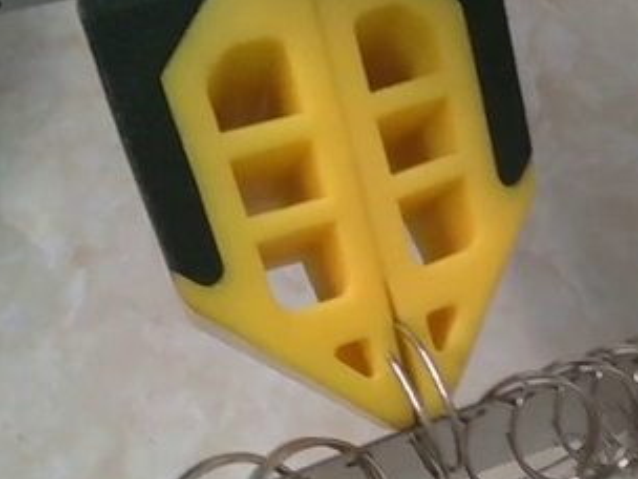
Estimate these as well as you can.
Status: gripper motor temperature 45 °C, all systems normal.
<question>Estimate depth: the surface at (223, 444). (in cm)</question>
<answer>~33.5 cm</answer>
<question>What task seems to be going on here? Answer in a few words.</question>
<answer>Gripping a metal ring</answer>
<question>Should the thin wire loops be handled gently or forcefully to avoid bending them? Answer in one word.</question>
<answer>Gently</answer>
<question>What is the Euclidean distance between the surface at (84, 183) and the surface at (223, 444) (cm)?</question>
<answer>~15.9 cm</answer>
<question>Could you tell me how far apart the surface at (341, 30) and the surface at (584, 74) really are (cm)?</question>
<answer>~37.3 cm</answer>
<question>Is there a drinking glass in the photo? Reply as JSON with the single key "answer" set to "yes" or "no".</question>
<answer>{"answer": "no"}</answer>
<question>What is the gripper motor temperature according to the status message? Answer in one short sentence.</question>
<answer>The gripper motor temperature is 45 °C.</answer>
